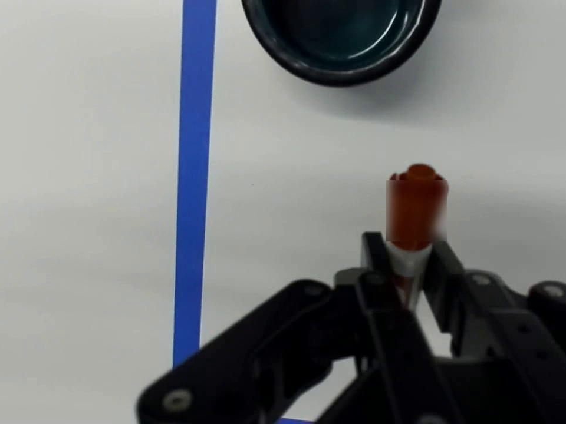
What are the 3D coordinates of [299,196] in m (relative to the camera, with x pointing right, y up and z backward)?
(0.014, 0.013, -0.349)

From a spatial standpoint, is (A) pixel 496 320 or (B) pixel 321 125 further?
(B) pixel 321 125

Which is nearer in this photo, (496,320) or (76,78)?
(496,320)

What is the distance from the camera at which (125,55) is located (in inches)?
13.05

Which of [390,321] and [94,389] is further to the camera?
[94,389]

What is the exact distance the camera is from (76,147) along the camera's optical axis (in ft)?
1.183

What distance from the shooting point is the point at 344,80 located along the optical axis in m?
0.234

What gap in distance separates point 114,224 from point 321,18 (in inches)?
9.25

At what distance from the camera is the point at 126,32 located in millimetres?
326

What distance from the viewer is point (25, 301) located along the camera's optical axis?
416mm

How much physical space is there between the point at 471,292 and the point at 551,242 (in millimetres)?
273

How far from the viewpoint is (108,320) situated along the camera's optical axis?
411mm

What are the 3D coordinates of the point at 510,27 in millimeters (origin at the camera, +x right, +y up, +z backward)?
(159, 130, -290)

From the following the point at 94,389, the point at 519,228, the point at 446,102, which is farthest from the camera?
the point at 94,389

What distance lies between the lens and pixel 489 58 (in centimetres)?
29.8

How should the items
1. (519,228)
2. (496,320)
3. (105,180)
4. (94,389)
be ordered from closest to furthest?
(496,320) → (519,228) → (105,180) → (94,389)

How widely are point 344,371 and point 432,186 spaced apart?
11.66 inches

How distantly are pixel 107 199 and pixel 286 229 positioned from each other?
15.0 centimetres

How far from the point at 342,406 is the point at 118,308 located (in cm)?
36.2

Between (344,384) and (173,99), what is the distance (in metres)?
0.287

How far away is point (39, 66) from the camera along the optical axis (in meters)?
0.343

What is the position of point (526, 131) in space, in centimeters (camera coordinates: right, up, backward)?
(18.3, 6.1, -31.0)

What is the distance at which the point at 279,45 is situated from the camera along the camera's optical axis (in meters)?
0.236
